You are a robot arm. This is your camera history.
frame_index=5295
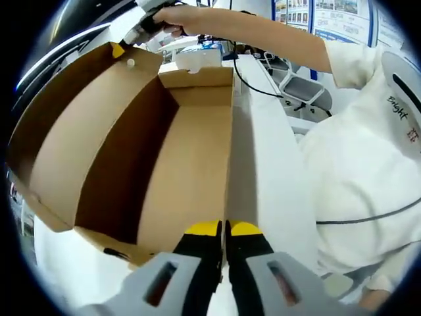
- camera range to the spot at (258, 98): 30 cm.
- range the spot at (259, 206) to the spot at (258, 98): 25 cm.
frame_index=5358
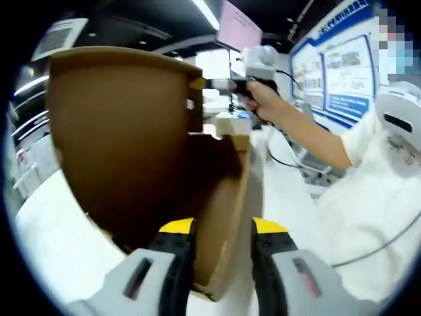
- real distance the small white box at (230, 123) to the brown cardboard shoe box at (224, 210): 22 cm.
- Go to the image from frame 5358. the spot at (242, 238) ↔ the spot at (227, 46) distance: 95 cm.
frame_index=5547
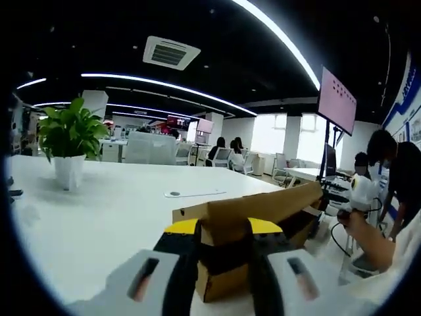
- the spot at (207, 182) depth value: 78 cm.
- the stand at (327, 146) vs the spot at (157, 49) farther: The spot at (157, 49).
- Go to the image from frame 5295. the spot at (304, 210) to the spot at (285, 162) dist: 8 cm.
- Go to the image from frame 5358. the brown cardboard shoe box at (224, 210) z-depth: 22 cm.
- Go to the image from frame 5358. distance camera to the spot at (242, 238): 18 cm.
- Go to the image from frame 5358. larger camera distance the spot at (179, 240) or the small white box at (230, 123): The small white box at (230, 123).
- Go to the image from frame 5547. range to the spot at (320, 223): 38 cm.
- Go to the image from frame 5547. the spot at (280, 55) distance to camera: 189 cm.
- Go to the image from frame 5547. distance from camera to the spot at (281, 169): 255 cm.
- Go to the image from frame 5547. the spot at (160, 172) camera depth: 81 cm.
